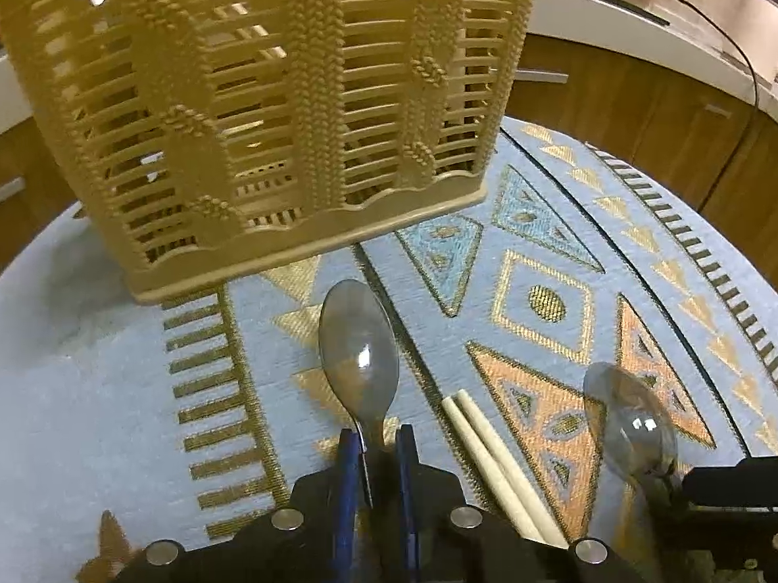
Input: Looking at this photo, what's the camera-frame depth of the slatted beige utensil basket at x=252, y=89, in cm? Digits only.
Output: 10.3
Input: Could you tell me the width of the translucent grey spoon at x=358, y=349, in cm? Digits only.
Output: 2.7
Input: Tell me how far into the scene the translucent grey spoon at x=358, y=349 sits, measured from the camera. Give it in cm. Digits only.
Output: 13.9
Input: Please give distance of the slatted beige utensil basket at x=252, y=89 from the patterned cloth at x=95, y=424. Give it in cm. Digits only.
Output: 13.6
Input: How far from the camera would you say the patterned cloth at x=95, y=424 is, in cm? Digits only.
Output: 13.0
